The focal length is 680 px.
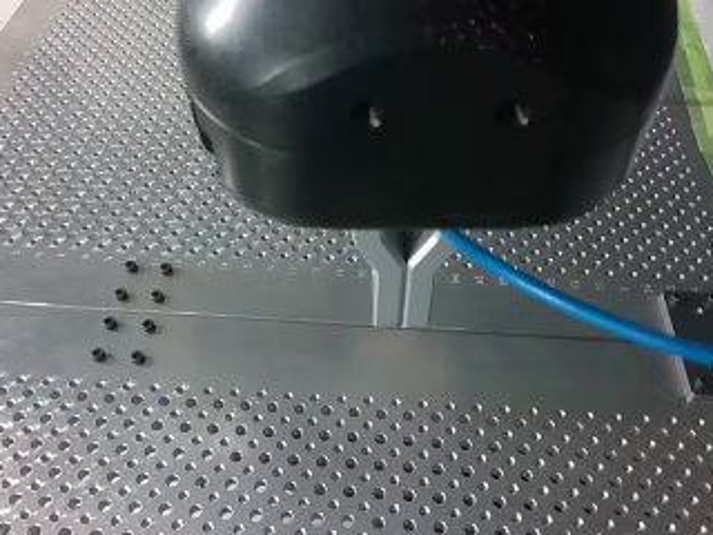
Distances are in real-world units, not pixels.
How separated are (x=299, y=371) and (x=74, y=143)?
35.8 centimetres

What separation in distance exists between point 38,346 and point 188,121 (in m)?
0.295

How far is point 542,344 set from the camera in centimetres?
53.4

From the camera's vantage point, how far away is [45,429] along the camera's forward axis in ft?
1.559

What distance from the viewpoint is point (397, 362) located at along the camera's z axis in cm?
51.9

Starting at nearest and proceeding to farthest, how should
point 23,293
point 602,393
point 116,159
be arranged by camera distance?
point 602,393 → point 23,293 → point 116,159

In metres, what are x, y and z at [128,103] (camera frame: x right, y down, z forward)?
(-0.244, -0.175, 0.728)

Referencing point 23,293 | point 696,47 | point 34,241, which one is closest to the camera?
point 23,293

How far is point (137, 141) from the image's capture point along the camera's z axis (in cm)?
68.7

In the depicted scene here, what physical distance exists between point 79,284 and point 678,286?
0.502 meters

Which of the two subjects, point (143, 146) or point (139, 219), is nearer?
point (139, 219)

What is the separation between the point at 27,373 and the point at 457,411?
32.2 centimetres

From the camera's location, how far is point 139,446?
0.467 metres

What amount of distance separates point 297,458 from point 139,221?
0.275 metres

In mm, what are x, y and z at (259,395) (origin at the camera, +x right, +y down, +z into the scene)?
(-72, 95, 499)

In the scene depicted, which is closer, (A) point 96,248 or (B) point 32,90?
(A) point 96,248

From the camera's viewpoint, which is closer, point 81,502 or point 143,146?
point 81,502

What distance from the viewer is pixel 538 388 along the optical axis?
0.507 m

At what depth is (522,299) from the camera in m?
0.563

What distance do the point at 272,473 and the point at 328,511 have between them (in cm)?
4.7

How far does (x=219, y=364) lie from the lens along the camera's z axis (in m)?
0.514

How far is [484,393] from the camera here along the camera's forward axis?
503mm

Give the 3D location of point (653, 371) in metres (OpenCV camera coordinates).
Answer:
(0.227, 0.079, 0.519)
